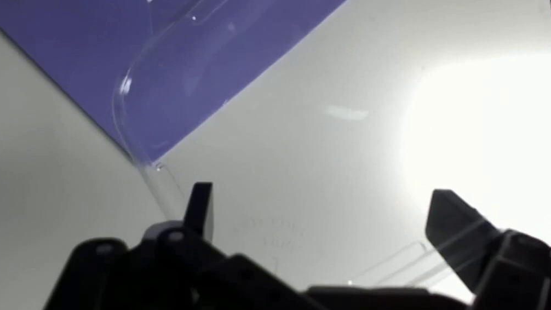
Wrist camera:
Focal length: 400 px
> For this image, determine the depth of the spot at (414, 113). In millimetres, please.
345
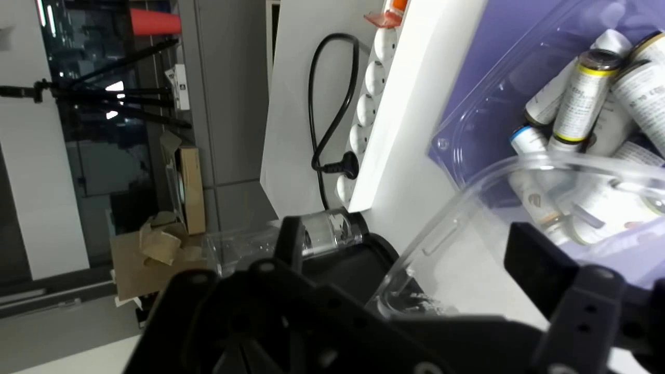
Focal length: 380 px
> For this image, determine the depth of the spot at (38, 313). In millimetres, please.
1564
